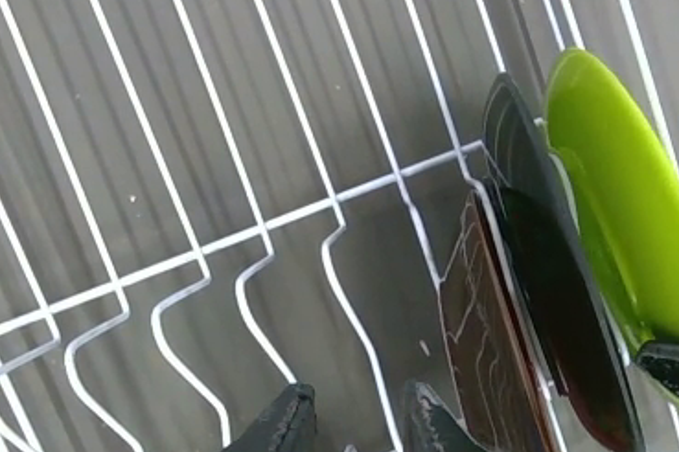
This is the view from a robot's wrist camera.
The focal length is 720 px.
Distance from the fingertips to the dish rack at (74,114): 201 millimeters.
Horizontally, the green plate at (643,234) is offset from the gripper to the right.
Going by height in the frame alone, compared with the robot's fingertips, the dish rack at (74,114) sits higher.
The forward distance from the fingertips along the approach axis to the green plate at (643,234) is 68 millimeters.
